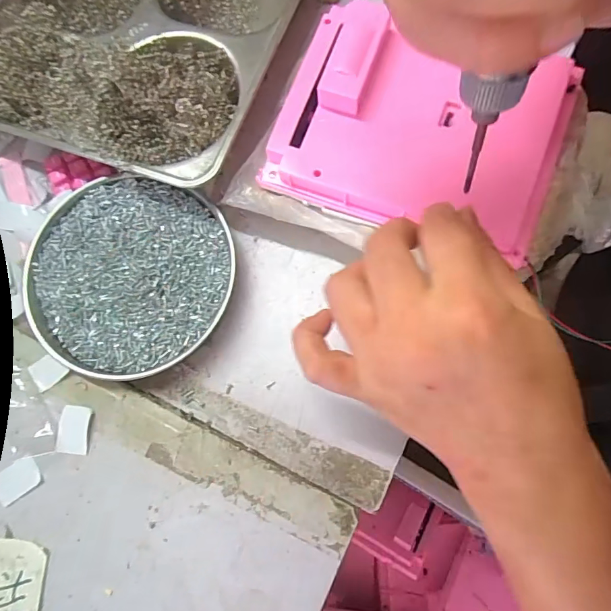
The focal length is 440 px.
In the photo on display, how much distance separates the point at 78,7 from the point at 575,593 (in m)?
0.48

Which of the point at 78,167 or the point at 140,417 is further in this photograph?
the point at 78,167

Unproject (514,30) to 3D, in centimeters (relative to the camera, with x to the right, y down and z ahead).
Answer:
(5.3, -7.0, 11.2)

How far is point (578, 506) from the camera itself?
0.17m

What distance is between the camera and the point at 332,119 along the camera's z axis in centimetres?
25.7

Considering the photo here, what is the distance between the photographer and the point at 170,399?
0.28 m

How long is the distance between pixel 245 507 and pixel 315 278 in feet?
0.49

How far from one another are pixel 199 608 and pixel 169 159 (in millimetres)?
270

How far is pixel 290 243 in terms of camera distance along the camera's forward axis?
304 millimetres

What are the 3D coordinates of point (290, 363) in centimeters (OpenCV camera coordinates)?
(-1.0, 3.7, 28.4)

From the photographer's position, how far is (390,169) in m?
0.25

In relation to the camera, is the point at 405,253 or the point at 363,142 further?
the point at 363,142

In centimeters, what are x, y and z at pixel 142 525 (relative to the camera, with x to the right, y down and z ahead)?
(-9.8, 13.2, 26.4)

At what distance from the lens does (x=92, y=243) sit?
295mm

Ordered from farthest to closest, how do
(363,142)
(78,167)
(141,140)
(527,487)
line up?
1. (78,167)
2. (141,140)
3. (363,142)
4. (527,487)

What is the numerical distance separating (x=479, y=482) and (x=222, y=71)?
283 millimetres

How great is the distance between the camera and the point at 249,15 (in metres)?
0.34

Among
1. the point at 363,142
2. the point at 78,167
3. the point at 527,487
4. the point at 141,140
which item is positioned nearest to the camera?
the point at 527,487

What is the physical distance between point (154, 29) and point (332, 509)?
0.34 meters

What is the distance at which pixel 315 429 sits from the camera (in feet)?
0.90

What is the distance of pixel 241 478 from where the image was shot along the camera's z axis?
0.26 meters

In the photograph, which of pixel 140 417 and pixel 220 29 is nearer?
pixel 140 417

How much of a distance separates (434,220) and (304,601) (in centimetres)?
22.1
